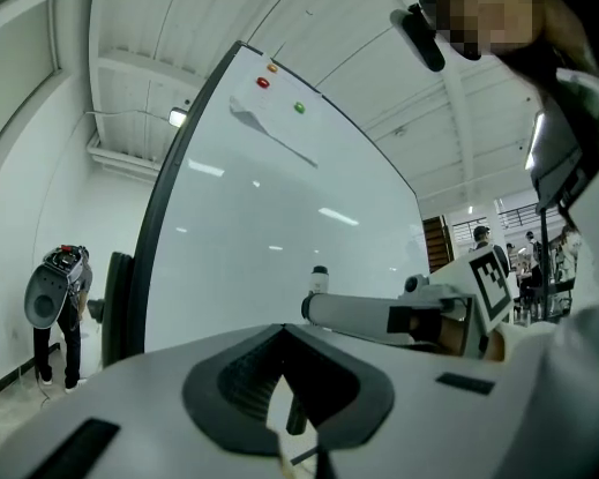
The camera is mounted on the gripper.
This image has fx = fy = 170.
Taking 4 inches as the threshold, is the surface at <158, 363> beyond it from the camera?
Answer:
nope
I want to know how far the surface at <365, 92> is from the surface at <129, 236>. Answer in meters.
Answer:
Estimated: 2.860 meters.
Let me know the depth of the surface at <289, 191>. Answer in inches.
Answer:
It's about 11.1 inches away.
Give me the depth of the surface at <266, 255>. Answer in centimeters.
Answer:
Looks like 22.8 centimeters.
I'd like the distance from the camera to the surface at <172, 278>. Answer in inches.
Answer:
The camera is 5.7 inches from the surface at <172, 278>.
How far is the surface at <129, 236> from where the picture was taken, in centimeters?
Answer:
Its depth is about 136.3 centimeters.
